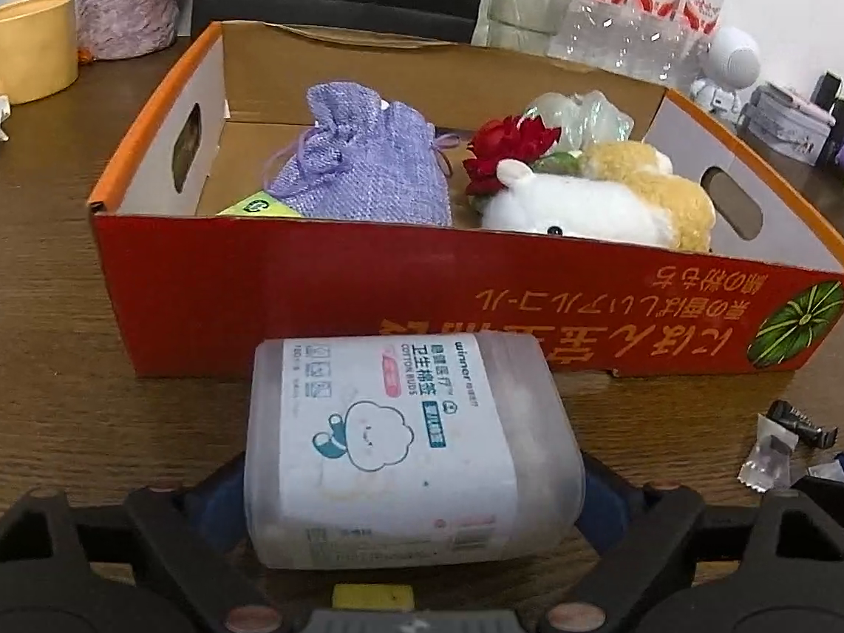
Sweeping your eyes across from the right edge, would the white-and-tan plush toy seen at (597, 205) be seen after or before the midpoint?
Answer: before
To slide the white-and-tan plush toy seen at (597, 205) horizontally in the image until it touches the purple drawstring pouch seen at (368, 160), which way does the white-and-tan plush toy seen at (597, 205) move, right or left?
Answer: left
